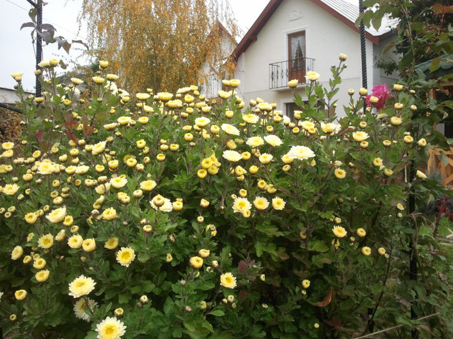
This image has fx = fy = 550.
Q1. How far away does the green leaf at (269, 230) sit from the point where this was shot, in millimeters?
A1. 1188 millimeters.

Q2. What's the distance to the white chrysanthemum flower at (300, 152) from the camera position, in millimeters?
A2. 1191 millimeters.

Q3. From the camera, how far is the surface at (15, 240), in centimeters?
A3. 121 centimeters.

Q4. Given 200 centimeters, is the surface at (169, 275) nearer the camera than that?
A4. Yes.

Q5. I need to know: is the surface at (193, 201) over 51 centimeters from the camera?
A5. Yes.

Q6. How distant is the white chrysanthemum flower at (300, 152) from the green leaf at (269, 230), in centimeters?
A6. 18 centimeters.

